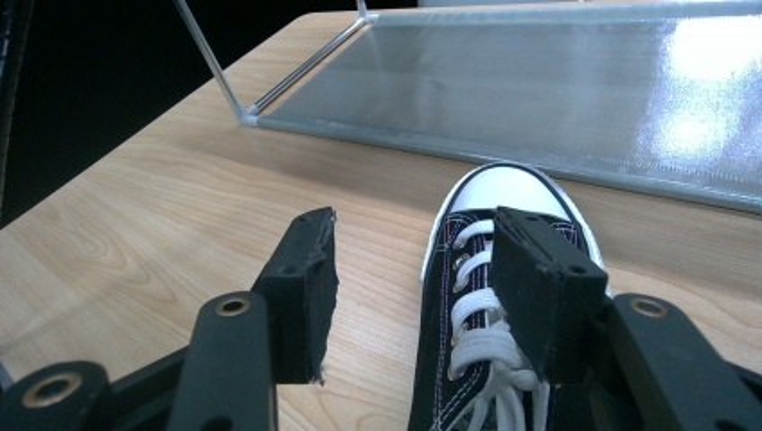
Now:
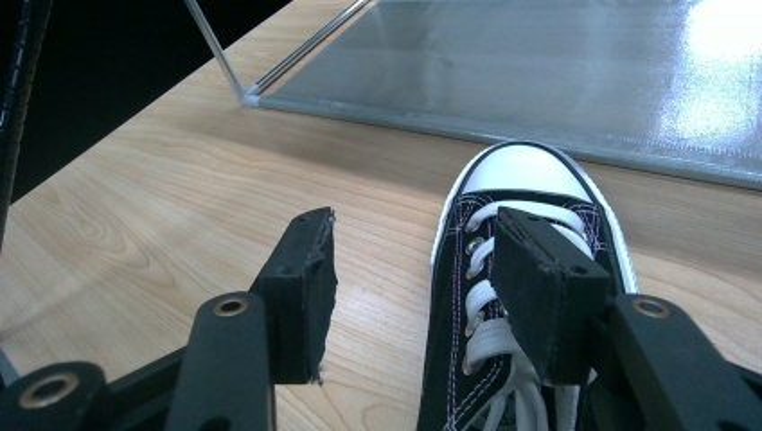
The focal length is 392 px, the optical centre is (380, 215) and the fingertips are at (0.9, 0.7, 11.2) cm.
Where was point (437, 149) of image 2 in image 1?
[428, 169]
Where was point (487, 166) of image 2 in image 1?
[474, 186]
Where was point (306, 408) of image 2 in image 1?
[303, 418]
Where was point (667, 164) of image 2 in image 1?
[642, 183]
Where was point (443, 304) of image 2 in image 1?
[432, 316]
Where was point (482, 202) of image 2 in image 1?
[468, 220]
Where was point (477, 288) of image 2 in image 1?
[461, 301]
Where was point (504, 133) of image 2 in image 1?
[491, 154]
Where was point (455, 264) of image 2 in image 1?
[443, 279]
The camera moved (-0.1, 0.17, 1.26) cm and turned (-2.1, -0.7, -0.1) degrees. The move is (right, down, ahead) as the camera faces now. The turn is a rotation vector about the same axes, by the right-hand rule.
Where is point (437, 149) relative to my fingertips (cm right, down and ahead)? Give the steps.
Match in image 1: (428, 169)
Lens distortion: small
Corrected for the turn = (428, 169) rotated by (2.1, 0.7, 0.1) degrees = (433, 154)
Parallax in y = 154 - 149 = 5 px, too small to triangulate
Estimated depth ≈ 30.0 cm
Right of the camera = (x - centre x) * depth / focal length = (437 - 380) * 30.0 / 392 = 4.4 cm
Down from the camera = (y - centre y) * depth / focal length = (149 - 215) * 30.0 / 392 = -5.1 cm
From the fingertips = (right, down, depth) - fingertips = (4.4, -5.1, 30.0) - (0.9, 0.7, 11.2) = (3.5, -5.8, 18.8) cm
Between the fingers? no
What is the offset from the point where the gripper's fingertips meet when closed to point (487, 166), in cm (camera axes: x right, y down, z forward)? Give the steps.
Match in image 1: (474, 186)
Lens distortion: small
Corrected for the turn = (474, 186) rotated by (2.1, 0.7, 0.1) degrees = (479, 172)
Parallax in x = 479 - 487 = -8 px, too small to triangulate
Estimated depth ≈ 20.9 cm
Right of the camera = (x - centre x) * depth / focal length = (487 - 380) * 20.9 / 392 = 5.7 cm
Down from the camera = (y - centre y) * depth / focal length = (166 - 215) * 20.9 / 392 = -2.6 cm
From the fingertips = (right, down, depth) - fingertips = (5.7, -2.6, 20.9) - (0.9, 0.7, 11.2) = (4.8, -3.3, 9.7) cm
Between the fingers? no
